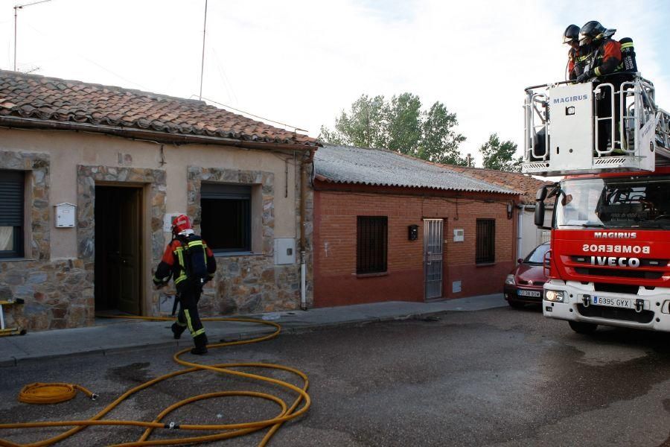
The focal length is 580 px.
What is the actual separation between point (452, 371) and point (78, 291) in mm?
5974

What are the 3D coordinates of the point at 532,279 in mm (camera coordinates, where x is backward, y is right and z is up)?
(-13219, 4469, -1271)

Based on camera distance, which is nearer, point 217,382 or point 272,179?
point 217,382

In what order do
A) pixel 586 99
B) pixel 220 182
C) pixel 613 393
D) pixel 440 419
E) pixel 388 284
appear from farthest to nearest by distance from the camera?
pixel 388 284, pixel 220 182, pixel 586 99, pixel 613 393, pixel 440 419

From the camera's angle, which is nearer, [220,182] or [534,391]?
[534,391]

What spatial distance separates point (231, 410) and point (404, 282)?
9.38 meters

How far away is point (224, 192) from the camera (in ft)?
37.3

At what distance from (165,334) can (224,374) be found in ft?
8.26

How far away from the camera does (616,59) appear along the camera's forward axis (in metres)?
7.92

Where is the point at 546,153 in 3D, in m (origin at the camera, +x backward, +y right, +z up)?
(-8.61, 3.11, 1.03)

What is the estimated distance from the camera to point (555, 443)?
484 cm

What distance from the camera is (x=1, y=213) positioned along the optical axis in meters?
8.84

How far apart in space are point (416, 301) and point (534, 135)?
683cm

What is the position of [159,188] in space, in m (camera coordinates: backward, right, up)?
(-10.17, -3.05, 0.62)

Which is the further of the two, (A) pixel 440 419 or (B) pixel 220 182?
(B) pixel 220 182

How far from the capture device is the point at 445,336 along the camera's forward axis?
9750mm

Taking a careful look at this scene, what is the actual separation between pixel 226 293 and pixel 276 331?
5.73ft

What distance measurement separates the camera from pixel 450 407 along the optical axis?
5734 millimetres

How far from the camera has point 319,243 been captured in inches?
491

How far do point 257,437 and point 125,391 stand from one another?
197 centimetres

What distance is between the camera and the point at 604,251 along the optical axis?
8.44 m

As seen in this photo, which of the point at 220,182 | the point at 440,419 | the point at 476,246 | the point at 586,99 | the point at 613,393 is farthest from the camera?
the point at 476,246

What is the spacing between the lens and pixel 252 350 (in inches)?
326
